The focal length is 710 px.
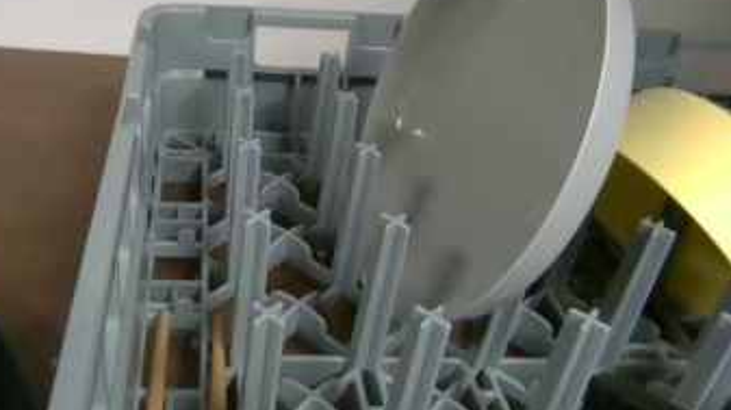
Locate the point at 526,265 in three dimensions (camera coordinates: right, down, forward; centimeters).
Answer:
(5.3, 2.0, 25.4)

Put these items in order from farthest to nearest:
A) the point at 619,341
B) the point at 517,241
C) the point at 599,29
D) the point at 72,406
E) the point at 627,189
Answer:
the point at 627,189 → the point at 619,341 → the point at 517,241 → the point at 599,29 → the point at 72,406

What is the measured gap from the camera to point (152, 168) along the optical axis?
38.5cm

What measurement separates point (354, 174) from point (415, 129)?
6.3 cm

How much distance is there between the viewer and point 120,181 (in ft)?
0.83

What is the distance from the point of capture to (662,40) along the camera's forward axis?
483 millimetres

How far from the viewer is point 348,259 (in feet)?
1.19

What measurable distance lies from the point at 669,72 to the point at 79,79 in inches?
16.98

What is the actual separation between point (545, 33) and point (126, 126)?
0.18m

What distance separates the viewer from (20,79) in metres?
0.53

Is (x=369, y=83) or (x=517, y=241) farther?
(x=369, y=83)

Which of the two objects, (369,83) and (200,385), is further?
(369,83)

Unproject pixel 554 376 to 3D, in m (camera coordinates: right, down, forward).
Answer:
(0.063, 0.059, 0.263)

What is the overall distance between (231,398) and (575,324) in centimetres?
14.1

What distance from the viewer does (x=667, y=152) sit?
330 millimetres

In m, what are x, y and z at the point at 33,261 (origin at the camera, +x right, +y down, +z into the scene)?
(-0.178, 0.031, 0.359)

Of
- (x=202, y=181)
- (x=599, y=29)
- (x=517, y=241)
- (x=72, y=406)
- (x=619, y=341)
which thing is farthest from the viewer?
(x=202, y=181)

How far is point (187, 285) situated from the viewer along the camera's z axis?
1.117 ft

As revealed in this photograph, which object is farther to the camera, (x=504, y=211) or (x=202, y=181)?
(x=202, y=181)

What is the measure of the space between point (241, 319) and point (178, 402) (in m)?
0.04

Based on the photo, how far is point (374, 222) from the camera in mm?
368

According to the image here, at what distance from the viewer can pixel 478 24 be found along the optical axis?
0.36 meters

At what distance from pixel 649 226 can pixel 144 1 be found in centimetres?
43.2
